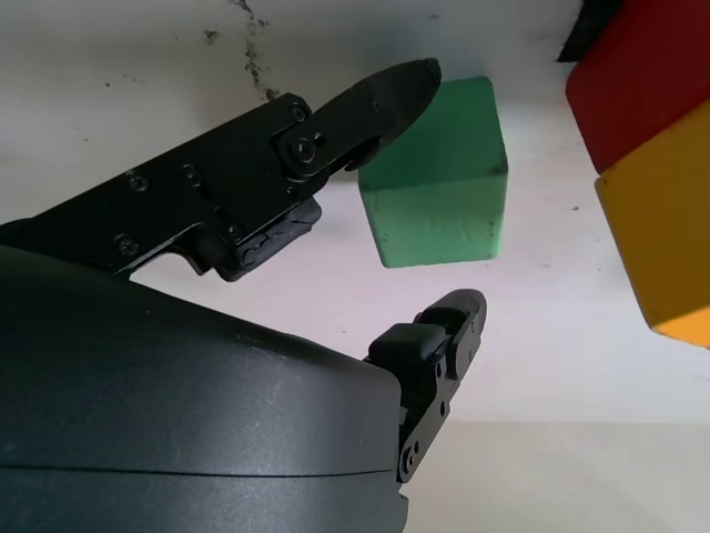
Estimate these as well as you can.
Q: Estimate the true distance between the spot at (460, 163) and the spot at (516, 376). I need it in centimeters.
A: 33.5 centimeters
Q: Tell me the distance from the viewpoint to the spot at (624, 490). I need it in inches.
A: 21.9 inches
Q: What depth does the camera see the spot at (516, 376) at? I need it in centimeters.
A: 42.4 centimeters
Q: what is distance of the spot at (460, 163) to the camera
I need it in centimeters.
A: 14.3 centimeters
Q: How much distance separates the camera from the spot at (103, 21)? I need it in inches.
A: 5.4 inches
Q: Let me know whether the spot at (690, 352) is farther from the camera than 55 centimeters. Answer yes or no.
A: no
